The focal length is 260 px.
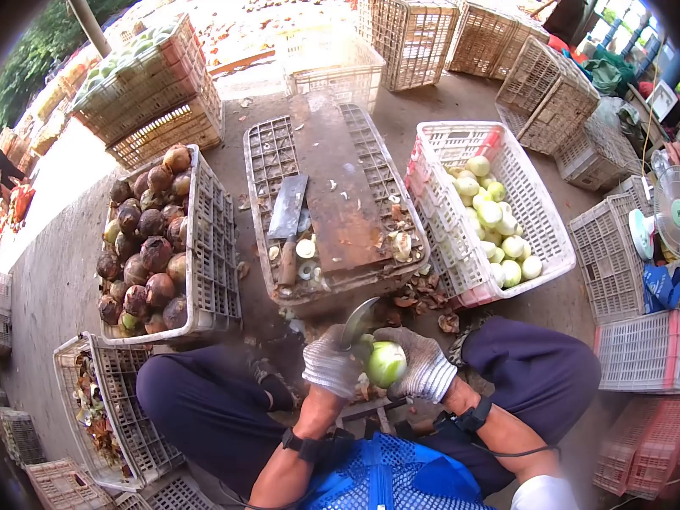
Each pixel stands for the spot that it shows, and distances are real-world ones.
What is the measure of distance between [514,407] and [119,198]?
1.057m

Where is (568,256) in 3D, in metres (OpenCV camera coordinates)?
(0.655, -0.007, 0.539)

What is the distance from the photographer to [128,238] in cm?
50.8

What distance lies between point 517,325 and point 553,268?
33.7 cm

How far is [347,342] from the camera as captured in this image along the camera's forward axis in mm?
325

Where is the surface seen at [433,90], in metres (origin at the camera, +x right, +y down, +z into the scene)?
(0.470, -0.849, 1.085)

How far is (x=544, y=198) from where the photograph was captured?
0.595 metres

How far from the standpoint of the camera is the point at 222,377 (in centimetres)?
39.0

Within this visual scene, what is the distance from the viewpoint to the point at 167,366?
0.890 feet

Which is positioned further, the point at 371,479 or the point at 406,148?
the point at 406,148

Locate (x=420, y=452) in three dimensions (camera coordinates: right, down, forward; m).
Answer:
(0.127, 0.312, 0.314)

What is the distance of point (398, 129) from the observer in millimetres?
1004

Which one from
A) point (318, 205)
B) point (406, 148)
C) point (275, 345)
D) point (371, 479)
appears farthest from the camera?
point (406, 148)

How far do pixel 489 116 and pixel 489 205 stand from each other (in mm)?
737

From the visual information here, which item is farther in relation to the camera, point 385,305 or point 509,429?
point 385,305

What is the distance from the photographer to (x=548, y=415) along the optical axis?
24.0cm

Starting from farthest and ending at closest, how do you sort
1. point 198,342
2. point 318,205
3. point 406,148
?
1. point 406,148
2. point 198,342
3. point 318,205

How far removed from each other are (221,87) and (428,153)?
46.19 inches

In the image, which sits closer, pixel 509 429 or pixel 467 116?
pixel 509 429

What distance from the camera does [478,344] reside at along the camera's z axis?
572 millimetres

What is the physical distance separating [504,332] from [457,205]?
0.319m

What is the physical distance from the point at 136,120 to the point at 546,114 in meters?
1.672

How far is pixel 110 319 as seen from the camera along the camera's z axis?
0.453 m
